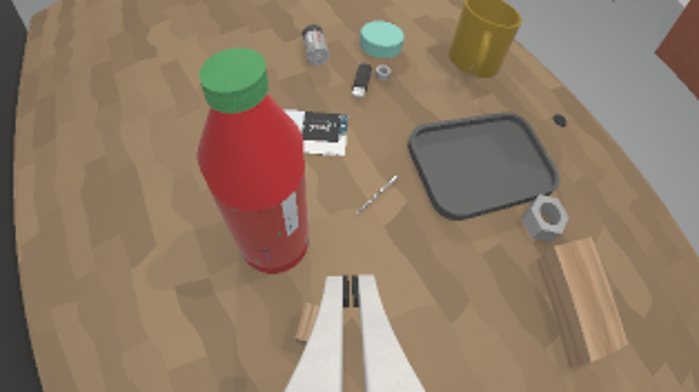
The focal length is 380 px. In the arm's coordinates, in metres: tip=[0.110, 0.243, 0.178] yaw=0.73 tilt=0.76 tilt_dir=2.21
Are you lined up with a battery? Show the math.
Battery: pixel (314, 45)
Spot straight below the gripper: (336, 332)
Error right in the picture ≈ -0.019 m
Error up in the picture ≈ 0.311 m
Picture right, in the arm's axes = (cos(yaw), sin(yaw)) = (cos(0.73), sin(0.73)) = (0.745, 0.667)
Picture up, in the arm's axes = (-sin(yaw), cos(yaw)) = (-0.667, 0.745)
Move = error right × picture right + error up × picture up = -0.019 × (0.745, 0.667) + 0.311 × (-0.667, 0.745) = (-0.222, 0.219) m
Target = tip + move = (0.110, 0.243) + (-0.222, 0.219) = (-0.112, 0.462) m
Length of the move = √((-0.222)² + 0.219²) = 0.312 m
Lined up (within 0.02 m)? 0.312 ≥ 0.02, so no
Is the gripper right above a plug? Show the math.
Plug: pixel (361, 80)
Spot straight below the gripper: (336, 332)
Error right in the picture ≈ 0.034 m
Error up in the picture ≈ 0.269 m
Picture right, in the arm's axes = (cos(yaw), sin(yaw)) = (cos(0.73), sin(0.73)) = (0.745, 0.667)
Picture up, in the arm's axes = (-sin(yaw), cos(yaw)) = (-0.667, 0.745)
Move = error right × picture right + error up × picture up = 0.034 × (0.745, 0.667) + 0.269 × (-0.667, 0.745) = (-0.154, 0.223) m
Target = tip + move = (0.110, 0.243) + (-0.154, 0.223) = (-0.044, 0.466) m
Length of the move = √((-0.154)² + 0.223²) = 0.271 m
Lined up (within 0.02 m)? 0.271 ≥ 0.02, so no
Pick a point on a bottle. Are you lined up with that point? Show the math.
Bottle: pixel (254, 161)
Spot straight below the gripper: (336, 332)
Error right in the picture ≈ -0.043 m
Error up in the picture ≈ 0.063 m
Picture right, in the arm's axes = (cos(yaw), sin(yaw)) = (cos(0.73), sin(0.73)) = (0.745, 0.667)
Picture up, in the arm's axes = (-sin(yaw), cos(yaw)) = (-0.667, 0.745)
Move = error right × picture right + error up × picture up = -0.043 × (0.745, 0.667) + 0.063 × (-0.667, 0.745) = (-0.074, 0.018) m
Target = tip + move = (0.110, 0.243) + (-0.074, 0.018) = (0.036, 0.261) m
Length of the move = √((-0.074)² + 0.018²) = 0.076 m
Lined up (within 0.02 m)? 0.076 ≥ 0.02, so no
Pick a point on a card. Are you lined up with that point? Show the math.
Card: pixel (321, 132)
Spot straight below the gripper: (336, 332)
Error right in the picture ≈ -0.010 m
Error up in the picture ≈ 0.201 m
Picture right, in the arm's axes = (cos(yaw), sin(yaw)) = (cos(0.73), sin(0.73)) = (0.745, 0.667)
Picture up, in the arm's axes = (-sin(yaw), cos(yaw)) = (-0.667, 0.745)
Move = error right × picture right + error up × picture up = -0.010 × (0.745, 0.667) + 0.201 × (-0.667, 0.745) = (-0.142, 0.143) m
Target = tip + move = (0.110, 0.243) + (-0.142, 0.143) = (-0.032, 0.386) m
Length of the move = √((-0.142)² + 0.143²) = 0.202 m
Lined up (within 0.02 m)? 0.202 ≥ 0.02, so no
